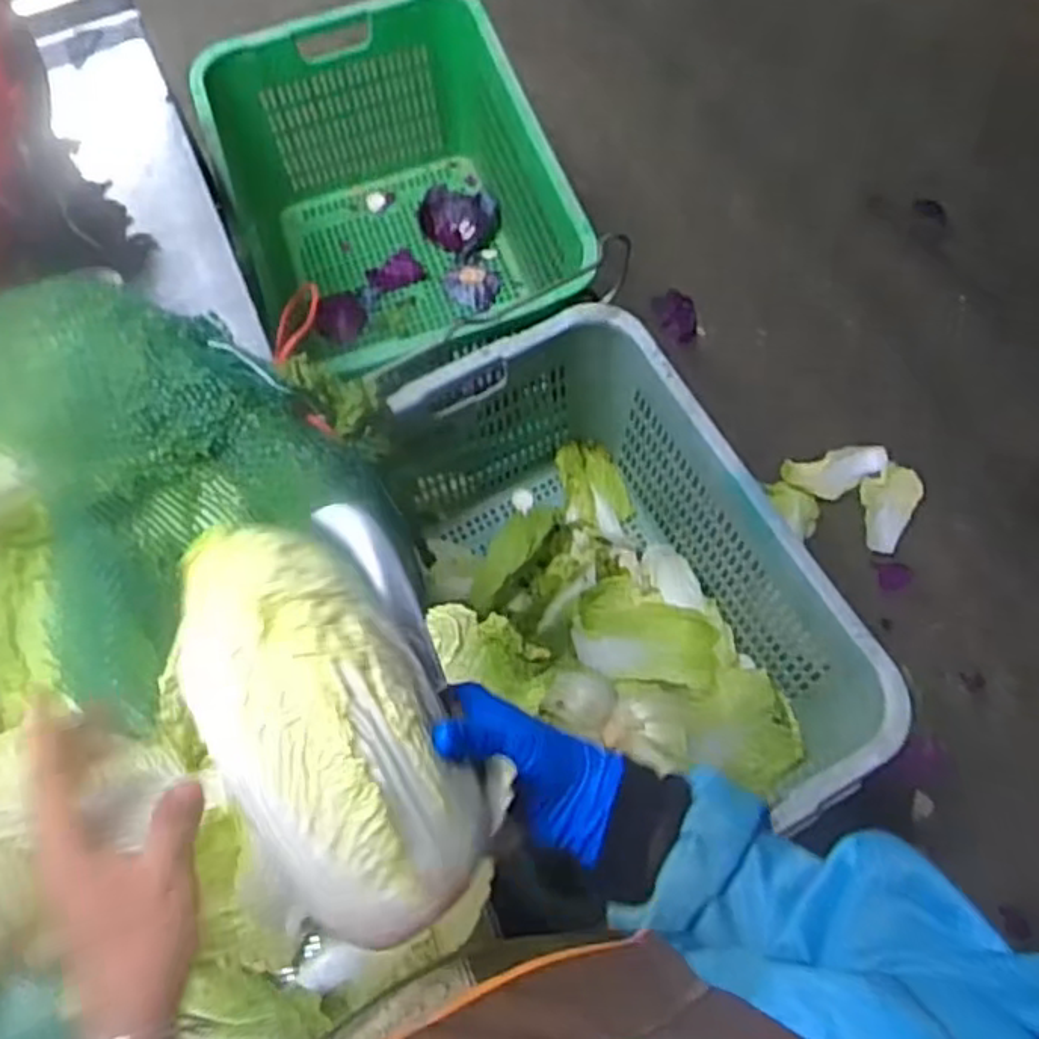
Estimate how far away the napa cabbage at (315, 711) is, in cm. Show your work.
Edge pixels: (208, 530), (438, 919)
Actual size ≈ 20.9 cm
Apparent size = √((438 - 208)² + (919 - 530)²) = 452 px
Focal length ≈ 890 px
Depth = focal length × actual size / apparent size = 890 × 20.9 / 452 = 41.2 cm
